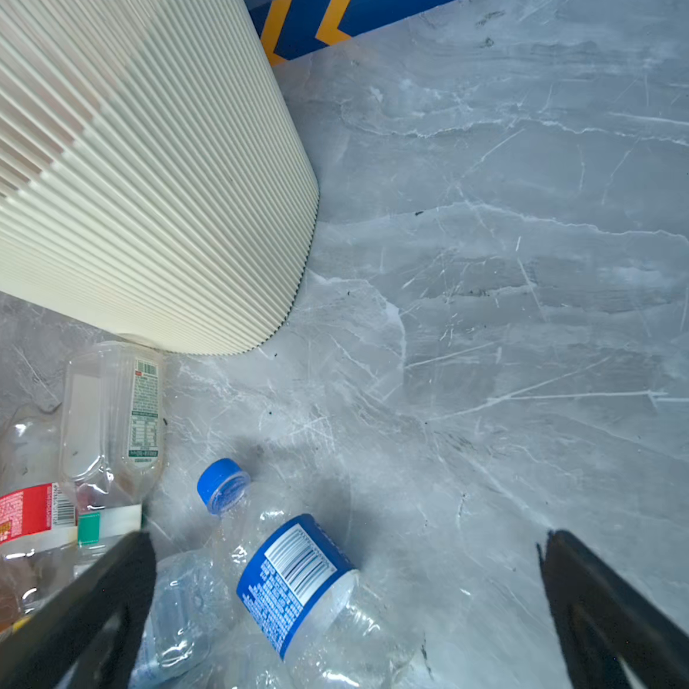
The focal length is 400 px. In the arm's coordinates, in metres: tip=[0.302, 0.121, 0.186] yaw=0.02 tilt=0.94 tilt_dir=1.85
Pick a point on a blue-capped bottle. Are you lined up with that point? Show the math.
Blue-capped bottle: pixel (291, 577)
Where the gripper would land if lowered vertically: (437, 532)
Error right in the picture ≈ -0.069 m
Error up in the picture ≈ -0.019 m
Picture right, in the arm's axes = (cos(yaw), sin(yaw)) = (cos(0.02), sin(0.02)) = (1.000, 0.020)
Picture up, in the arm's axes = (-sin(yaw), cos(yaw)) = (-0.020, 1.000)
Move = error right × picture right + error up × picture up = -0.069 × (1.000, 0.020) + (-0.019) × (-0.020, 1.000) = (-0.069, -0.020) m
Goal = tip + move = (0.302, 0.121) + (-0.069, -0.020) = (0.233, 0.101) m
Length of the move = √((-0.069)² + (-0.020)²) = 0.072 m
Lined up (within 0.02 m)? 0.072 ≥ 0.02, so no
